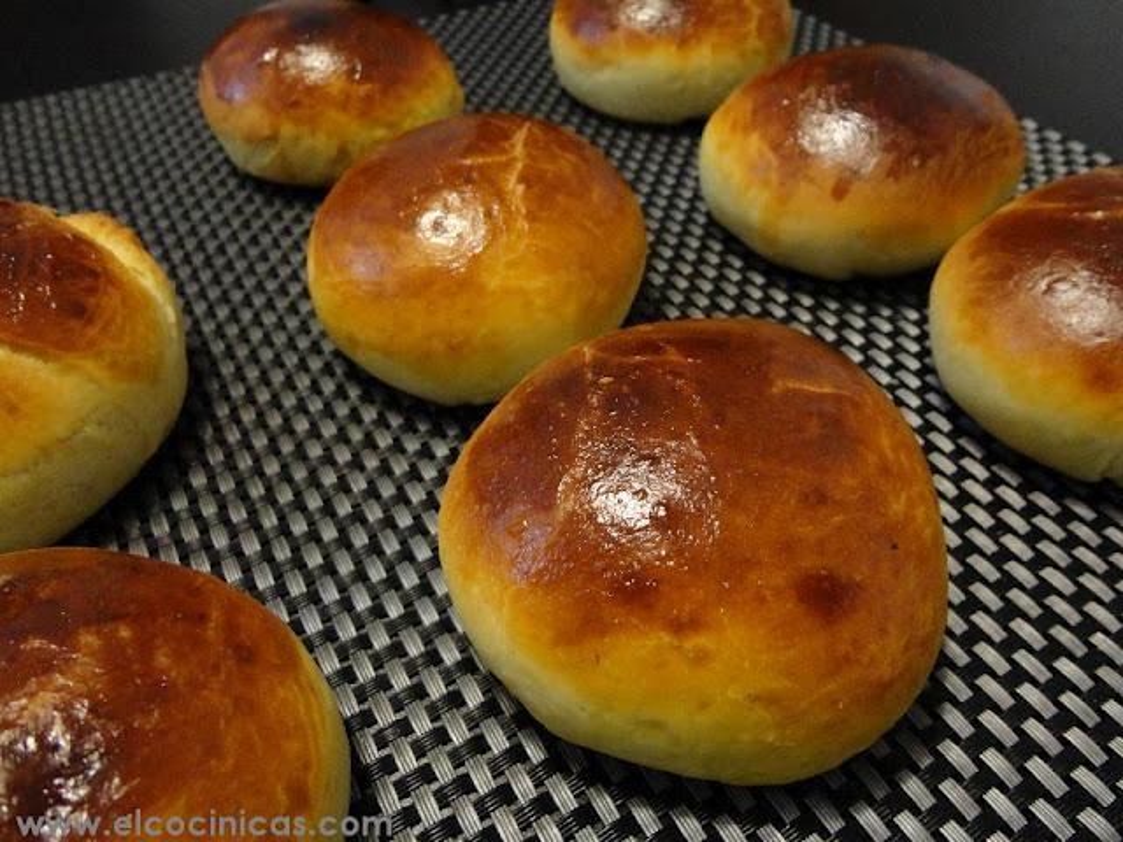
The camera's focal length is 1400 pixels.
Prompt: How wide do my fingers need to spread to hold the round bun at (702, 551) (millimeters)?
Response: 87

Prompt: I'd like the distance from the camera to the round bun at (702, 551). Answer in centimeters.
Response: 23.1

